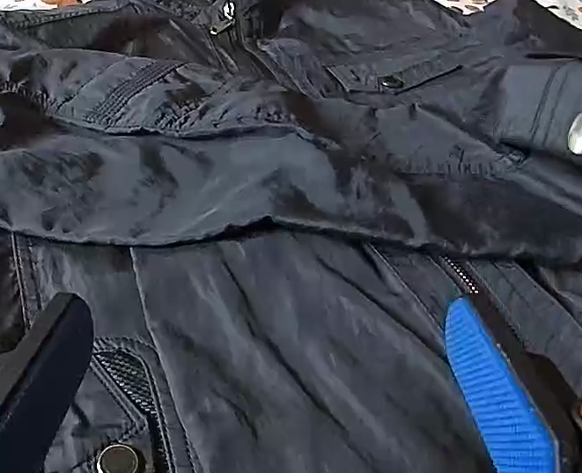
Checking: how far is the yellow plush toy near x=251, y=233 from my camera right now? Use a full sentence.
I don't see any yellow plush toy in this image.

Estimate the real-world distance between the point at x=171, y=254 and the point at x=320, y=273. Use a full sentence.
The point at x=320, y=273 lies at a distance from the point at x=171, y=254 of about 65 mm.

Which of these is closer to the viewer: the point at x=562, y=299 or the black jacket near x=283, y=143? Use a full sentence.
In the depth comparison of the point at x=562, y=299 and the black jacket near x=283, y=143, the closer one is the point at x=562, y=299.

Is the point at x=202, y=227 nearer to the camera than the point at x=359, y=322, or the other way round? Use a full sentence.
In this photo, of the point at x=359, y=322 and the point at x=202, y=227, the one closer to the camera is the point at x=359, y=322.

